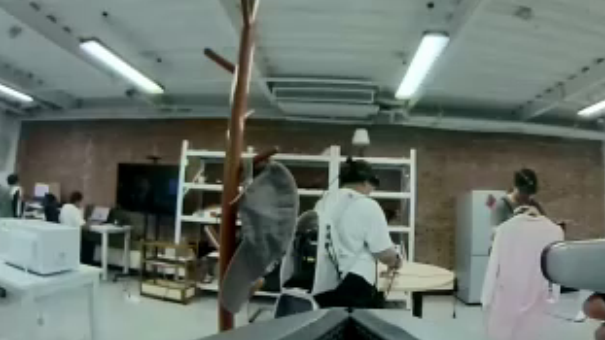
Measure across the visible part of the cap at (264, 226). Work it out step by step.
True size ≈ 25.5 cm
Edge pixels: (248, 299), (278, 164)
Size in the image = √((278 - 248)² + (299 - 164)²) = 138 px
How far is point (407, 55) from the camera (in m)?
2.91
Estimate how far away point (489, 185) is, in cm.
401.0
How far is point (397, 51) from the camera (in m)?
2.86
